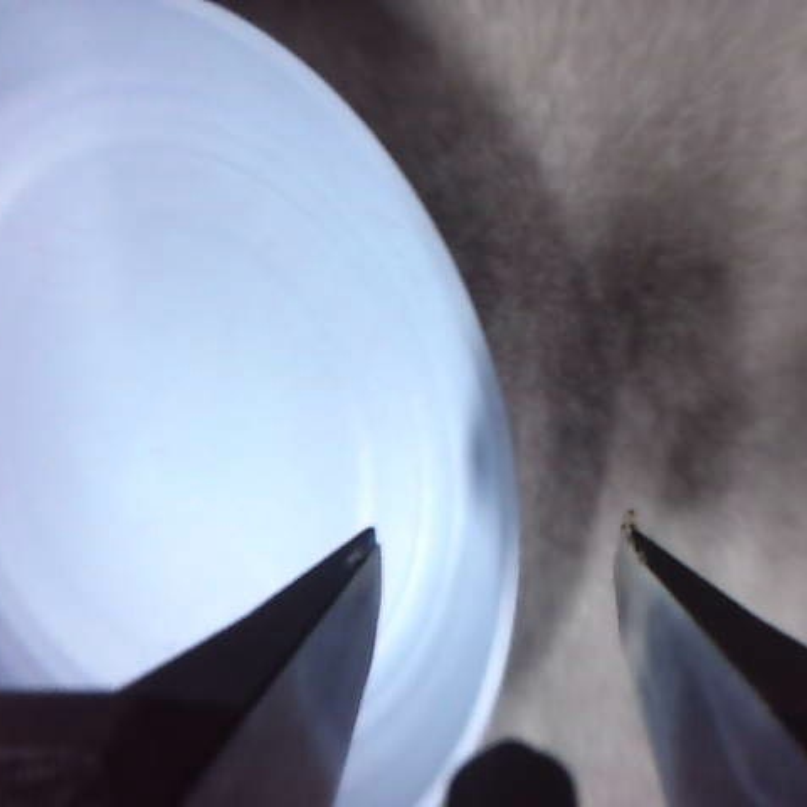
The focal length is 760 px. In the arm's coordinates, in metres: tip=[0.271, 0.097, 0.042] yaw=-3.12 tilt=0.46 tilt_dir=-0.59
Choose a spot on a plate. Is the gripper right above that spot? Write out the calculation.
Plate: pixel (222, 369)
Where the gripper would land: (566, 529)
Offset right in the picture ≈ -0.080 m
Offset up in the picture ≈ 0.030 m
Picture right, in the arm's axes = (cos(yaw), sin(yaw)) = (cos(-3.12), sin(-3.12)) = (-1.000, -0.022)
Picture up, in the arm's axes = (-sin(yaw), cos(yaw)) = (0.022, -1.000)
Move = offset right × picture right + offset up × picture up = -0.080 × (-1.000, -0.022) + 0.030 × (0.022, -1.000) = (0.081, -0.028) m
Goal = tip + move = (0.271, 0.097) + (0.081, -0.028) = (0.352, 0.069) m
Distance to move = √(0.081² + (-0.028)²) = 0.086 m
Lined up (within 0.02 m)? 0.086 ≥ 0.02, so no
